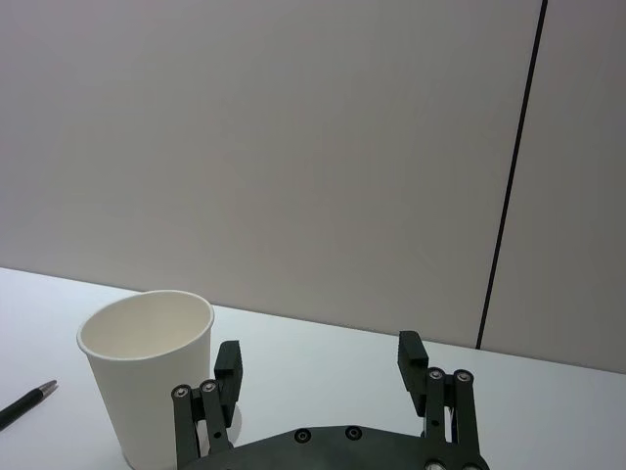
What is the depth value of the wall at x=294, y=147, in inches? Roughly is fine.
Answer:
15 inches
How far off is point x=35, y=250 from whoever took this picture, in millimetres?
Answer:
550 millimetres
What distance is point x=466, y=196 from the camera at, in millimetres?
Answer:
363 millimetres
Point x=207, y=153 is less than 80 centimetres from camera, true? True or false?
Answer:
true
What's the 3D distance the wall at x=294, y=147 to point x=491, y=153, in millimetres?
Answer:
185 millimetres
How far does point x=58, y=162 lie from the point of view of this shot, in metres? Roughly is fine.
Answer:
0.48 metres
